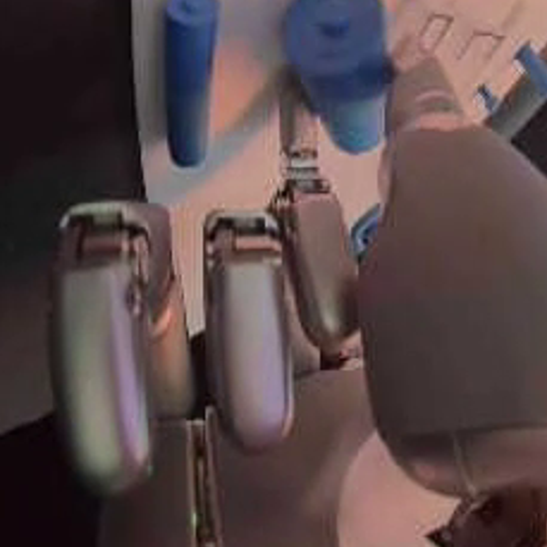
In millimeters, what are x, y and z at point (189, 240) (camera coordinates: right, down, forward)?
(-50, -14, 192)

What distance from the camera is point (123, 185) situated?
13.0 centimetres

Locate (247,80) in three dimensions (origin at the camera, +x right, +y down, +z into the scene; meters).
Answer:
(-0.012, -0.058, 0.115)

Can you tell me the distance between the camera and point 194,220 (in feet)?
0.58

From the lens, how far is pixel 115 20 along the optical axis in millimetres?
75

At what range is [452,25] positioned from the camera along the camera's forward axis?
0.360 ft

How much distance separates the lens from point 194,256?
21.2 cm

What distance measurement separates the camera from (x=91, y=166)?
113 millimetres

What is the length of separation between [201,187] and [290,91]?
0.195 ft

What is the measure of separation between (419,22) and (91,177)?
0.481 ft

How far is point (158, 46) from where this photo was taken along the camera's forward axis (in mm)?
86

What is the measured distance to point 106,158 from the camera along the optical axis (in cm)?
11.4

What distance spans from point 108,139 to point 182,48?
0.160 feet

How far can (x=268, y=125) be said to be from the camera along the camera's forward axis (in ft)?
0.47

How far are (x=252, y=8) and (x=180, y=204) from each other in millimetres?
88

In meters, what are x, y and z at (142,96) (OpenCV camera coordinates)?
(-0.046, -0.043, 0.098)

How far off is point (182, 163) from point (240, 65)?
0.04 meters
